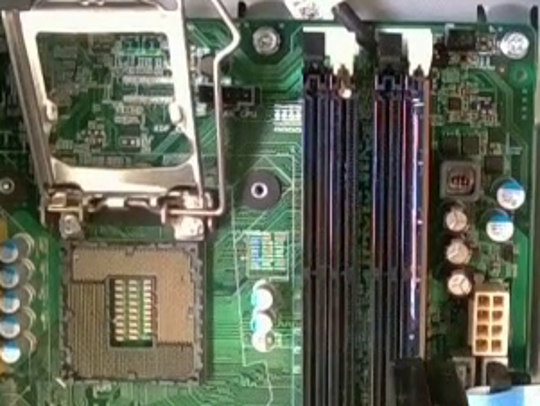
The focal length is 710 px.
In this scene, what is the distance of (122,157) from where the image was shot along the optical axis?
216 millimetres

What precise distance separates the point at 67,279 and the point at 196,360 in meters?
0.045

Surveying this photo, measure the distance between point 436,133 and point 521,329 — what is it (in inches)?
2.53

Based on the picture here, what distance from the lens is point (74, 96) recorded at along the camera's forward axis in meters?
0.216

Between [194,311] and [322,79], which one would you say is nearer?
[322,79]

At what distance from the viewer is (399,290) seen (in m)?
0.204

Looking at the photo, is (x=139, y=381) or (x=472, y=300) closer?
(x=472, y=300)

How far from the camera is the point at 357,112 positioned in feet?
0.662

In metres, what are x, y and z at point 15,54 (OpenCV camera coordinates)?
(-0.066, -0.039, 0.195)

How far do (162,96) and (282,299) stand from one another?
69mm

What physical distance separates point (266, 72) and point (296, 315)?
7.2 cm

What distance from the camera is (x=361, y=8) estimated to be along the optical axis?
210mm

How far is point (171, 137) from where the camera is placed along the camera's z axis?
21.3 centimetres

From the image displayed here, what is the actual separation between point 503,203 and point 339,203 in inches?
1.83

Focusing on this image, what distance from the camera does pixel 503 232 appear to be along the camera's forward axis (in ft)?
0.640

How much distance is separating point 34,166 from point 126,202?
0.026 meters

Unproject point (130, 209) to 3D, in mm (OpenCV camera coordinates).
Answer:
(-40, 2, 216)

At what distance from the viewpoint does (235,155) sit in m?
0.212

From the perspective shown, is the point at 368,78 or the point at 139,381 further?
the point at 139,381

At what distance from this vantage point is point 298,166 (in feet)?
0.688

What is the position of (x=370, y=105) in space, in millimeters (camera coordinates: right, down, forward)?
(29, -28, 202)
